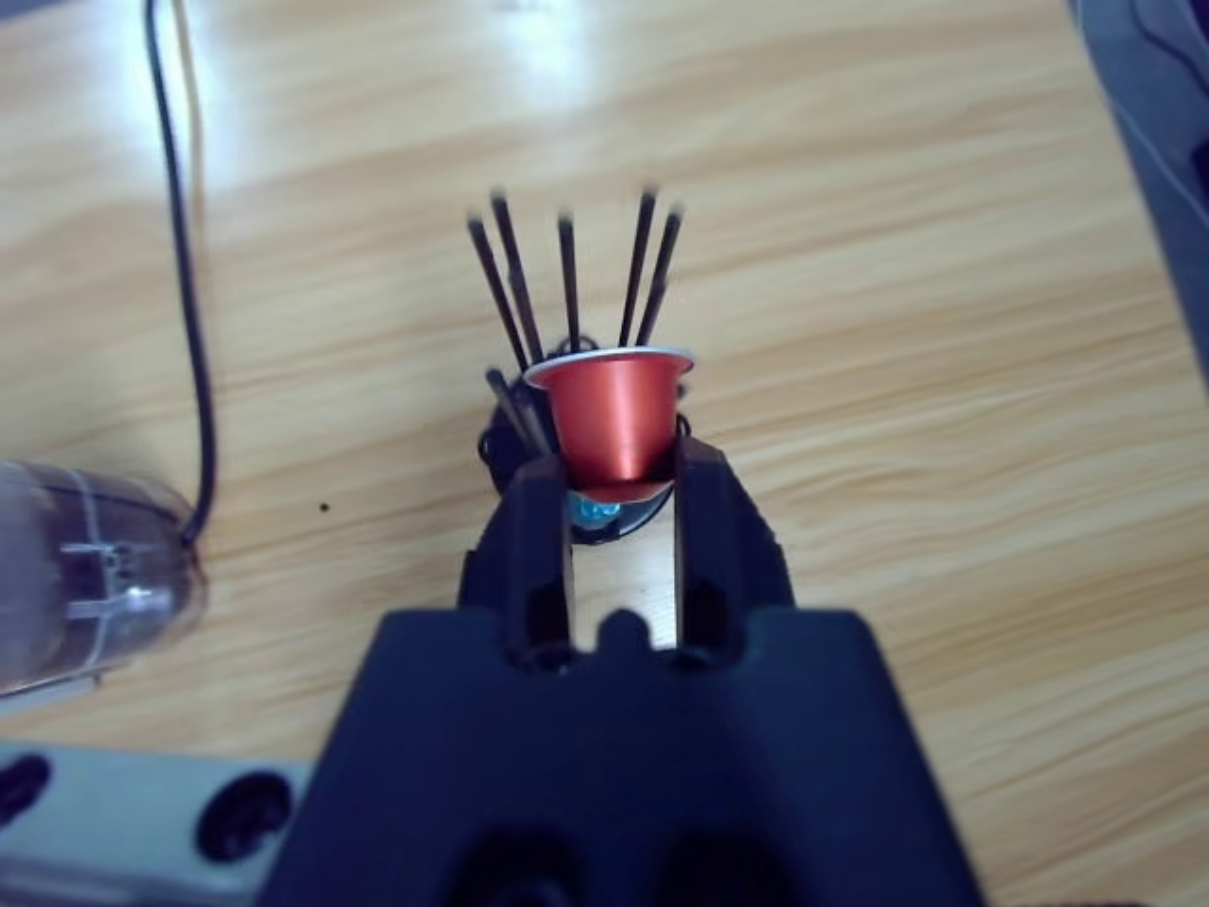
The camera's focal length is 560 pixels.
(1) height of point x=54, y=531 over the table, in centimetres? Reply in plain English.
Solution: Measured up from the table, point x=54, y=531 is at 9.1cm.
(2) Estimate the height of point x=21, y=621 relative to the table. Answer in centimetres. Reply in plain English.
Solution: Point x=21, y=621 is 11.0cm above the table.
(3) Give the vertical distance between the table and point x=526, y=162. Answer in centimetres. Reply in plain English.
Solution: Point x=526, y=162 is 0.0cm above the table.
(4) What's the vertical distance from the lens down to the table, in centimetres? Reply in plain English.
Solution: The lens's height over the table is 32.2cm.
